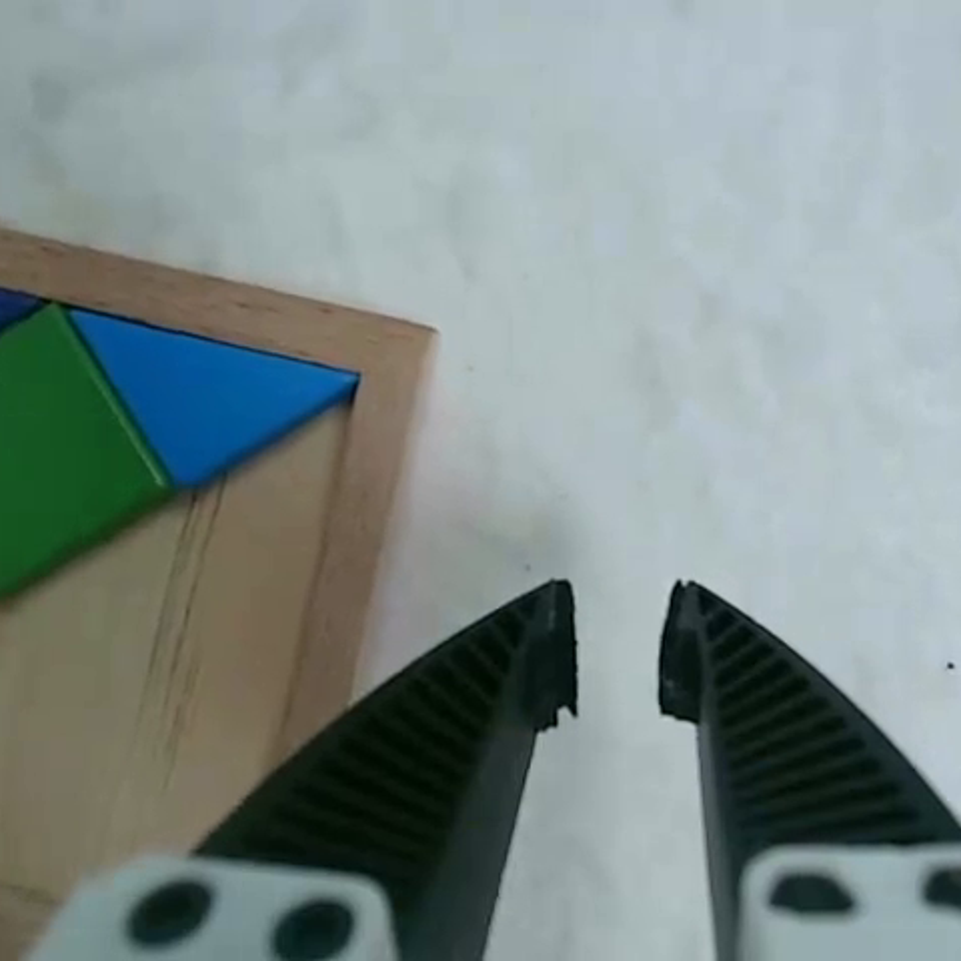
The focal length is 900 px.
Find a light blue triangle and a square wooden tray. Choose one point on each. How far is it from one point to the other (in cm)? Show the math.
Light blue triangle: pixel (205, 391), depth ≈ 14.3 cm
Square wooden tray: pixel (385, 503), depth ≈ 14.8 cm
Gap in the image plane ≈ 3.2 cm
Depth gap = 14.8 - 14.3 = 0.5 cm
Straight-line distance = √(gap in the image plane² + depth gap²) = √(3.2² + 0.5²) = 3.2 cm
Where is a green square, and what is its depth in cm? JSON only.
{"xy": [35, 443], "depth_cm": 14.1}
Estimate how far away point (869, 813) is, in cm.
8.5
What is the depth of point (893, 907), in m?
0.073
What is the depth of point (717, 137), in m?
0.150
